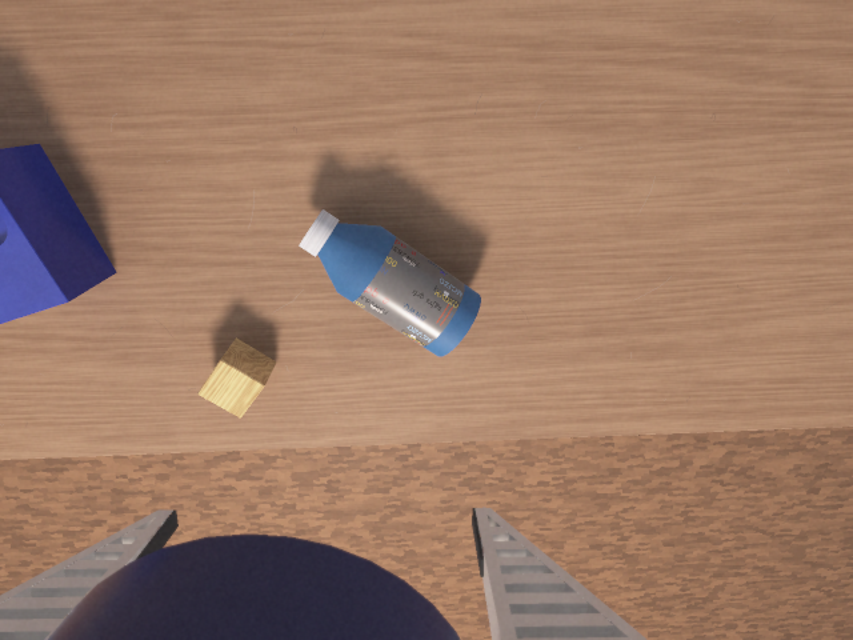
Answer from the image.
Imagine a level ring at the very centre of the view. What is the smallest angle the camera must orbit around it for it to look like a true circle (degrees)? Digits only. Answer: 24
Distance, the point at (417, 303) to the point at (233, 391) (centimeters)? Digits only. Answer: 16.1
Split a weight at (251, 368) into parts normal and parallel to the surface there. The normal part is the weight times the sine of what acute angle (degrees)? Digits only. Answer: 1
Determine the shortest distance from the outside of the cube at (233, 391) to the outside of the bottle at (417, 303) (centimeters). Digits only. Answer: 9.4
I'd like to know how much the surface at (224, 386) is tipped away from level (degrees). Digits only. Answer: 0
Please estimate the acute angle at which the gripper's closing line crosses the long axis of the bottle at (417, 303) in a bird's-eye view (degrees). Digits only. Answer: 36
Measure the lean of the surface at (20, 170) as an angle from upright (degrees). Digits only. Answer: 0
